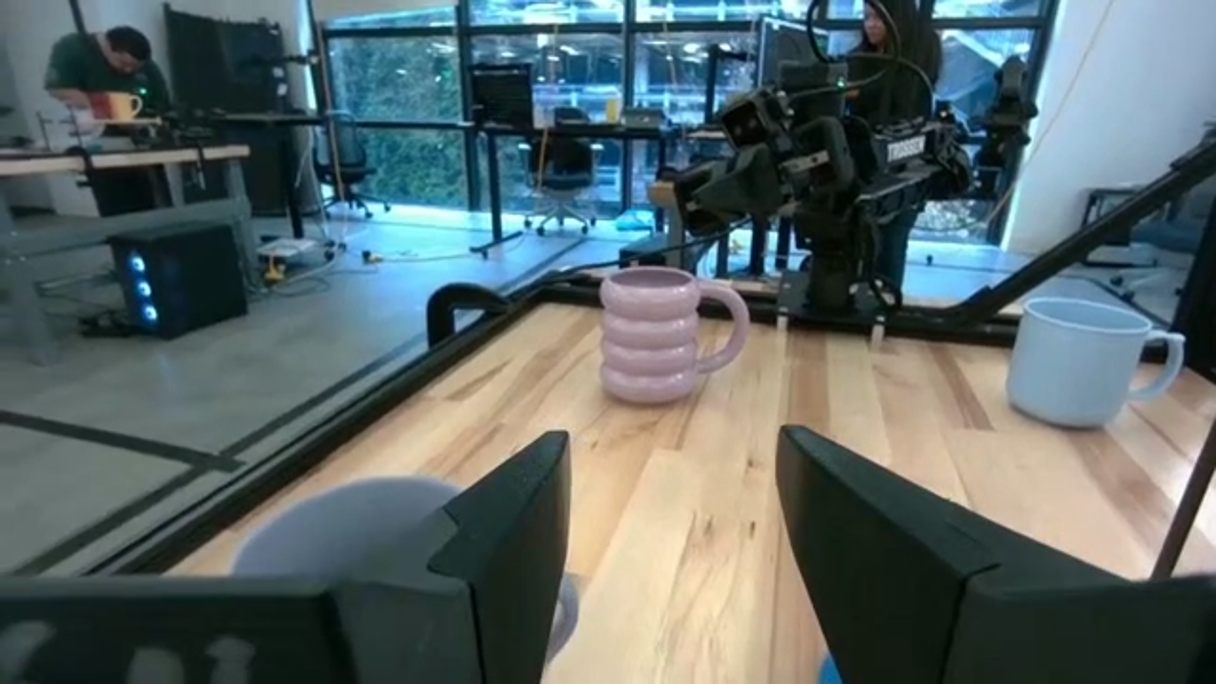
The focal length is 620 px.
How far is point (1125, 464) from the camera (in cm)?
46.0
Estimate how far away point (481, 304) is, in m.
0.71
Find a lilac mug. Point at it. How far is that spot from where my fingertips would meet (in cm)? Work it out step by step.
Where the fingertips would meet: pixel (671, 455), depth ~ 11.0 cm
Lilac mug: pixel (652, 367), depth ~ 52.3 cm
Forward = object depth - fingertip depth = 52.3 - 11.0 = 41.3 cm
Right of the fingertips ~ 2.2 cm
Down from the fingertips ~ -0.2 cm
Distance = sqrt(forward**2 + right**2 + down**2) = sqrt(41.3**2 + 2.2**2 + (-0.2)**2) = 41.4 cm
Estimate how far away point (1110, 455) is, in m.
0.47
